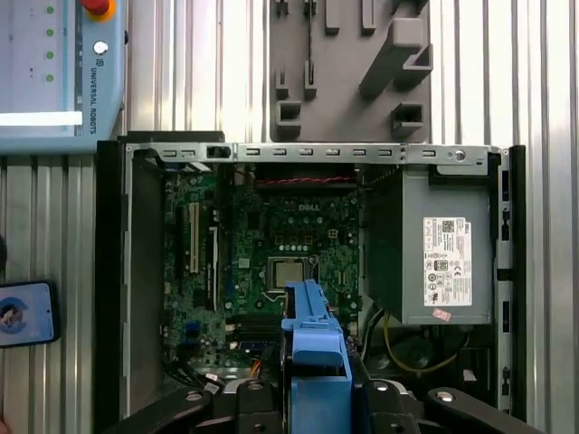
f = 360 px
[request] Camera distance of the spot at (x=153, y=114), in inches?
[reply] roughly 18.2 inches
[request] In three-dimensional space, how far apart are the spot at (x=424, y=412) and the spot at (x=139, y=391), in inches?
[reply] roughly 12.0 inches
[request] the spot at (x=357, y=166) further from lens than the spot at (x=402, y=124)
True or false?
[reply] false
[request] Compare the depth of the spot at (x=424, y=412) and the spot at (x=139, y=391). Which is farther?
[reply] the spot at (x=139, y=391)
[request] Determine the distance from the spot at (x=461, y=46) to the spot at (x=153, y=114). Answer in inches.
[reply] roughly 16.5 inches
